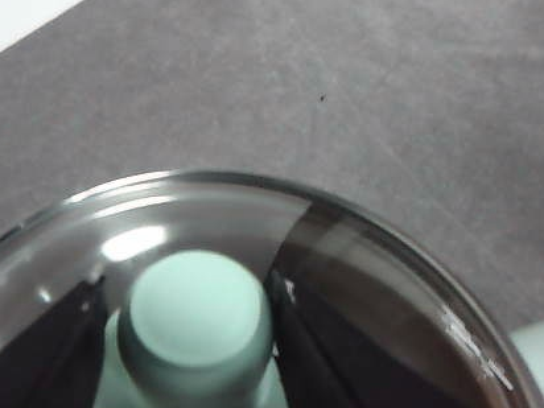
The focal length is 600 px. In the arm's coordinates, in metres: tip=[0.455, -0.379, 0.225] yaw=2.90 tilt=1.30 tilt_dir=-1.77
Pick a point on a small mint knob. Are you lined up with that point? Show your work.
Small mint knob: at (193, 324)
Going straight down, the gripper lands at: (194, 289)
Error right in the image ≈ 0.000 m
Error up in the image ≈ -0.009 m
Image right, in the arm's axes = (cos(yaw), sin(yaw)) = (cos(2.90), sin(2.90)) = (-0.971, 0.239)
Image up, in the arm's axes = (-sin(yaw), cos(yaw)) = (-0.239, -0.971)
Move = error right × image right + error up × image up = 0.000 × (-0.971, 0.239) + (-0.009) × (-0.239, -0.971) = (0.002, 0.009) m
Goal = tip + move = (0.455, -0.379) + (0.002, 0.009) = (0.457, -0.370) m
Distance to move = √(0.002² + 0.009²) = 0.009 m
Lined up (within 0.02 m)? 0.009 < 0.02, so yes
